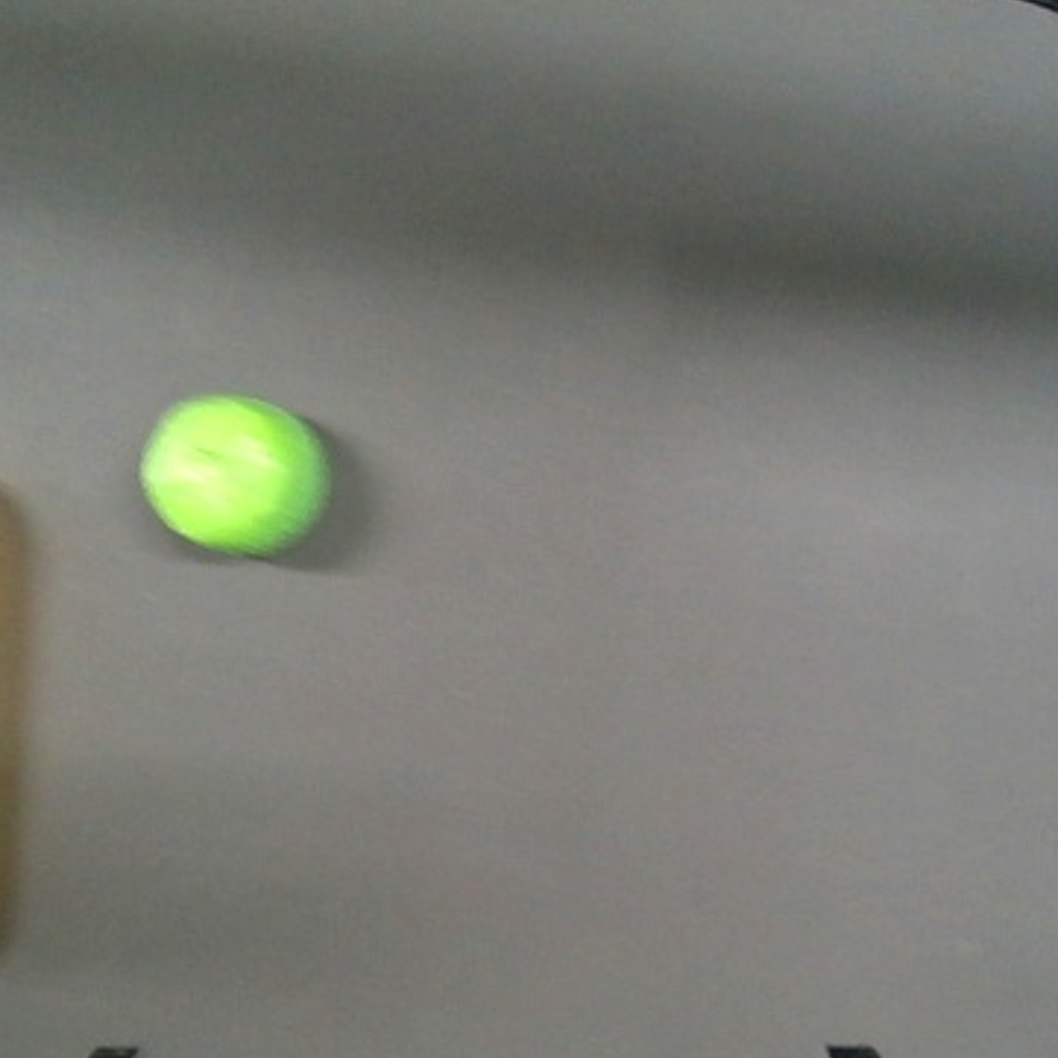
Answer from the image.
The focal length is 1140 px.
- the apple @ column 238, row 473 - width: 0.090 m
